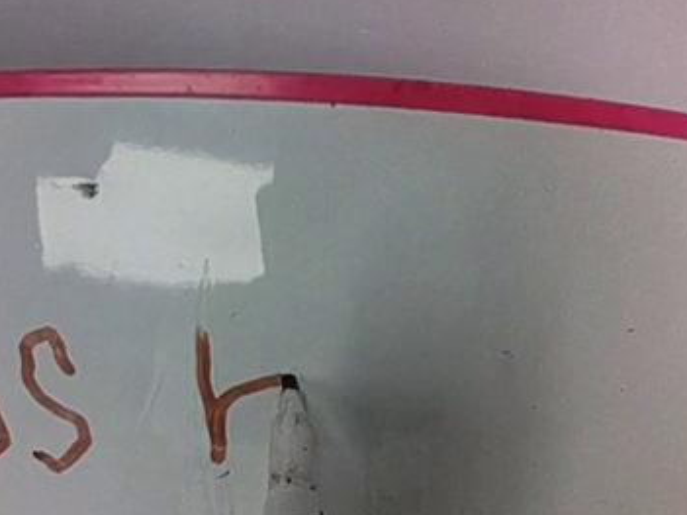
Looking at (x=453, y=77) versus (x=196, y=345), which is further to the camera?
(x=453, y=77)

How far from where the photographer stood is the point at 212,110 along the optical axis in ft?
0.426

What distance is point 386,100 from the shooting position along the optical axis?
13.1 cm

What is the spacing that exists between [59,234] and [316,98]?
60mm

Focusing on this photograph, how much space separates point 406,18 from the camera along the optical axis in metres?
0.506

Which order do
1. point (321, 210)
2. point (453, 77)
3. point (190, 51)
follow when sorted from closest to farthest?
point (321, 210)
point (453, 77)
point (190, 51)

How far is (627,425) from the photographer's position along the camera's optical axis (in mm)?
142

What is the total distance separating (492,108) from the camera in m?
0.131

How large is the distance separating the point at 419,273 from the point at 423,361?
1.9cm

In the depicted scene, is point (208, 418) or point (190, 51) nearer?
point (208, 418)

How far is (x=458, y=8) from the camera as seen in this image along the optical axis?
1.598 ft

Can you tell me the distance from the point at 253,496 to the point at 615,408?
3.29 inches

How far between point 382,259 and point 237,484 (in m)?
0.059

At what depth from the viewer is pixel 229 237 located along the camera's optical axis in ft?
0.440

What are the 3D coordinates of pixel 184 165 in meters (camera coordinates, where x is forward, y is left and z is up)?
(0.131, 0.032, 0.018)

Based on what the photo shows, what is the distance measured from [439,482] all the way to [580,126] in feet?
0.269

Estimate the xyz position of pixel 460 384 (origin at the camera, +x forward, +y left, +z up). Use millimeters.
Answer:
(140, -25, -27)

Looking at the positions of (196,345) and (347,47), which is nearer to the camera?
(196,345)

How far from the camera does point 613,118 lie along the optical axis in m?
0.132

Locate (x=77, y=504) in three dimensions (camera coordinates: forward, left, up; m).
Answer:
(0.143, 0.062, -0.058)

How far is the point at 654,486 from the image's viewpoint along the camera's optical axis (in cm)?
14.5

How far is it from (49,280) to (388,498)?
0.088 m

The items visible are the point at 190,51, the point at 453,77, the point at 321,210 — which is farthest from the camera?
the point at 190,51
